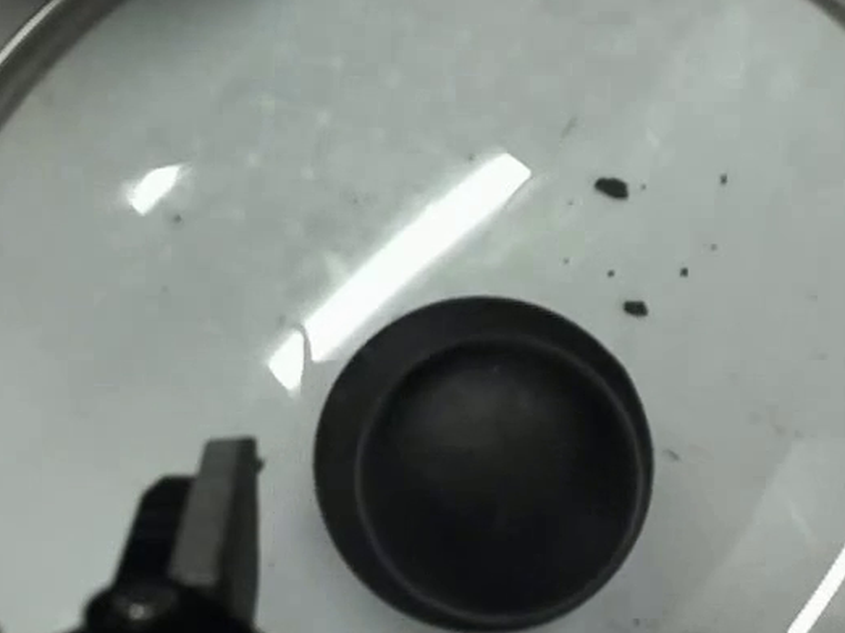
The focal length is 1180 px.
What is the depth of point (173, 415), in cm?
25.0
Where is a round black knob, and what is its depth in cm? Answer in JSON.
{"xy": [485, 449], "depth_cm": 19.2}
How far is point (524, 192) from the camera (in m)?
0.25
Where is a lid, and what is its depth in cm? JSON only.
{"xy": [477, 70], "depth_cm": 24.9}
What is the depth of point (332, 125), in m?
0.25
